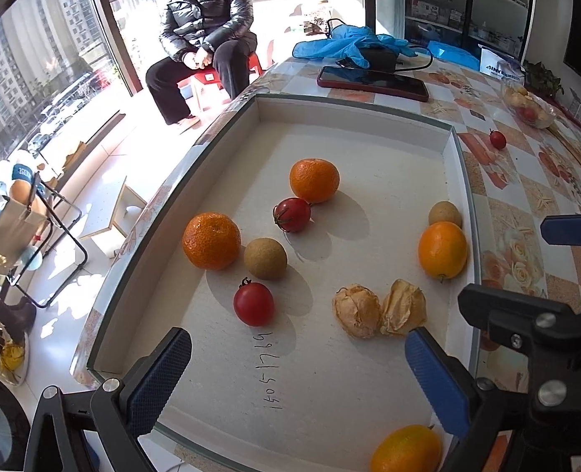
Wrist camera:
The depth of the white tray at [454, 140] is 18.7 centimetres.
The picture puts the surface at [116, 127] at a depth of 135.8 centimetres.
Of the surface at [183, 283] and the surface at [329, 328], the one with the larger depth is the surface at [183, 283].
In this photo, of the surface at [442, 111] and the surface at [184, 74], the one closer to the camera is the surface at [442, 111].
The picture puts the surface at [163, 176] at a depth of 111.2 centimetres.
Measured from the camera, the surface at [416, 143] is 22.3 centimetres away.
